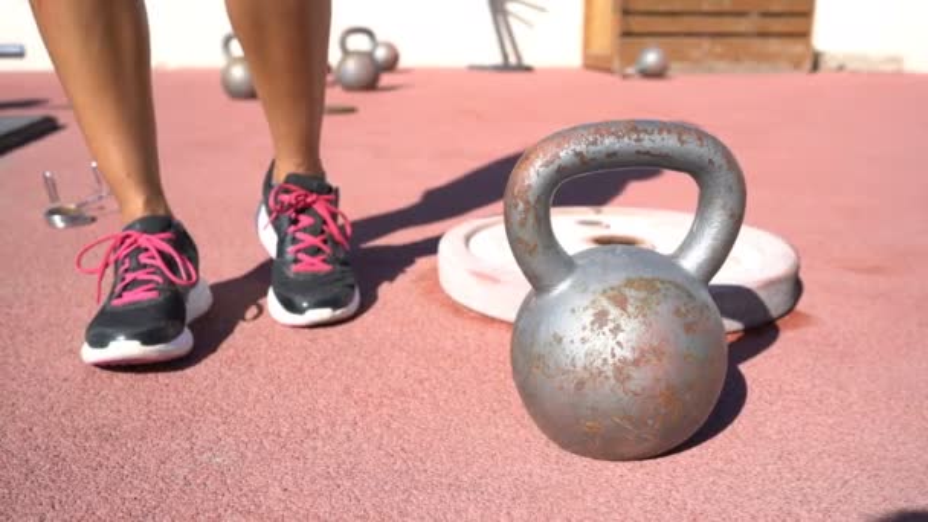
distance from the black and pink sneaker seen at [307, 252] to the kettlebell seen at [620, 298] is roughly 446 millimeters
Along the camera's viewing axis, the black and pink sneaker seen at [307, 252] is 1180 millimeters out.
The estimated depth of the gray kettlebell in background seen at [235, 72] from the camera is 3323 millimeters.
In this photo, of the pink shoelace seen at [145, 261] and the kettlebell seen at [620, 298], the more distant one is the pink shoelace.
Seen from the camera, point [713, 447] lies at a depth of 929 millimeters.
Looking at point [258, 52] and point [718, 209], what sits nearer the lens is point [718, 209].
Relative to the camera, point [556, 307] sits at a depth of 887 millimeters.
